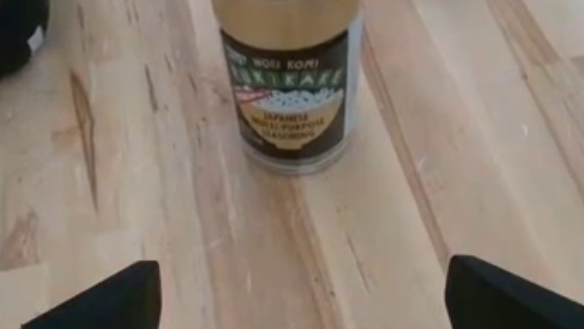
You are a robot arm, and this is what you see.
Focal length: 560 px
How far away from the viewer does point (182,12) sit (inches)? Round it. 14 inches
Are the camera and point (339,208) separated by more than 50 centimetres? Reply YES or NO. NO
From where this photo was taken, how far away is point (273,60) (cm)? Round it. 21 centimetres
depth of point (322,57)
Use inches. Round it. 8 inches
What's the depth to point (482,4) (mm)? 342 millimetres
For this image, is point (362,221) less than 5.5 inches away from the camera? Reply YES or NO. NO
